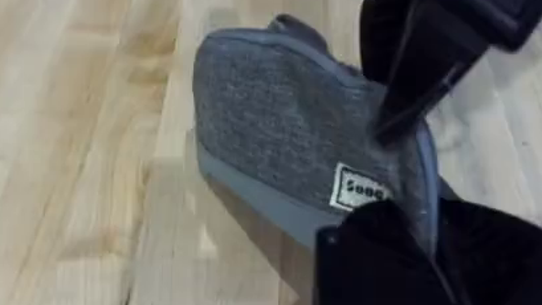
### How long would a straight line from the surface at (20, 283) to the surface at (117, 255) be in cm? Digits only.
5.6

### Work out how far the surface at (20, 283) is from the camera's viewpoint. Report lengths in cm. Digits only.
29.7

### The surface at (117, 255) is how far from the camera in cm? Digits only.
31.0

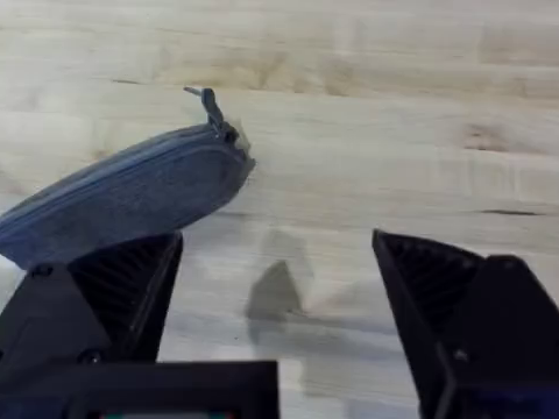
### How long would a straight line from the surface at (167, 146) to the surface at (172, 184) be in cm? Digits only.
3.8

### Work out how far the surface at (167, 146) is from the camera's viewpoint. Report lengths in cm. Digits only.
34.4

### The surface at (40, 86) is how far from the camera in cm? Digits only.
46.3

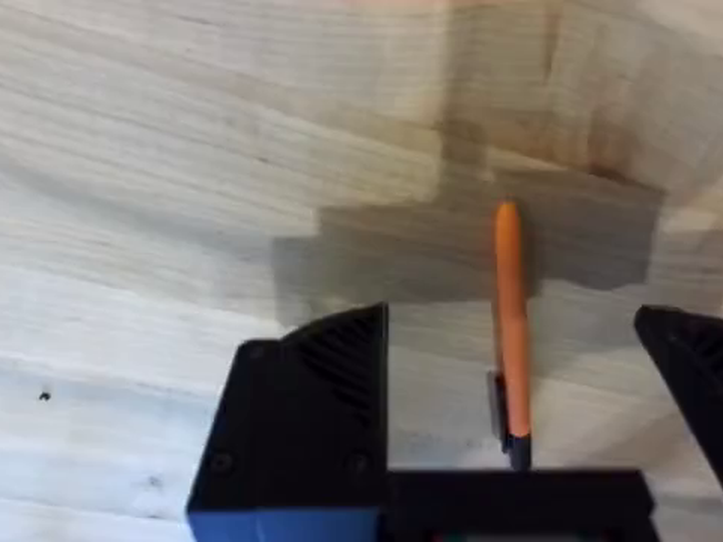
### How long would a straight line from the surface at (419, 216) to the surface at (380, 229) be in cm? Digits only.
1.5

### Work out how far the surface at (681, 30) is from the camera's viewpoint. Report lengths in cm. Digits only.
17.0

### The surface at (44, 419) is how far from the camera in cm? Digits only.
25.0

